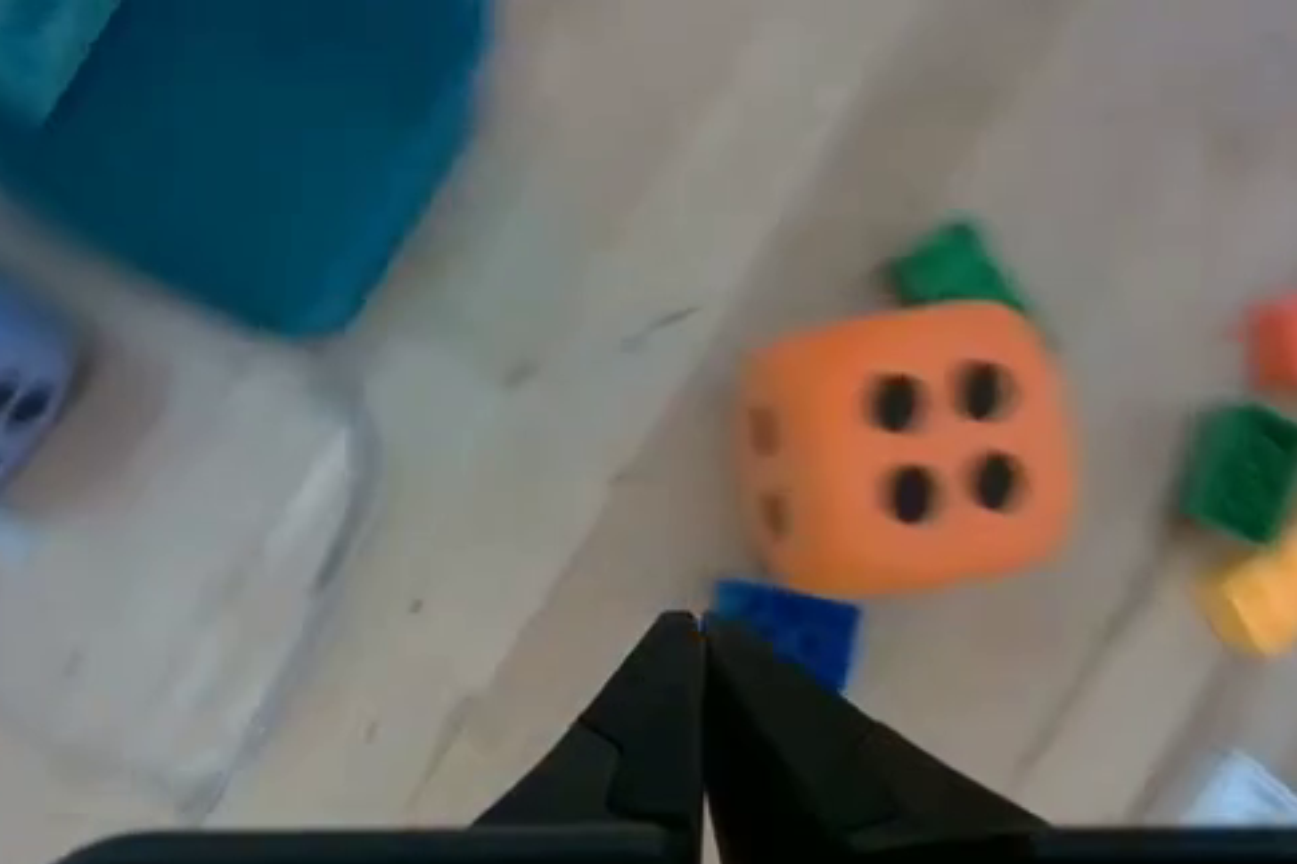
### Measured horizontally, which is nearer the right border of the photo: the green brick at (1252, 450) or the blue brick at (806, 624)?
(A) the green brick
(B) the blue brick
A

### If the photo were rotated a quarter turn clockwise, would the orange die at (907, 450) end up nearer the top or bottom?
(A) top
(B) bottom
B

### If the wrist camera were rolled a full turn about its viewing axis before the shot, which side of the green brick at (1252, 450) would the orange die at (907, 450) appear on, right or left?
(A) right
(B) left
B

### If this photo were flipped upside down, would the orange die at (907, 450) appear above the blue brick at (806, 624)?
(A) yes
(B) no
B

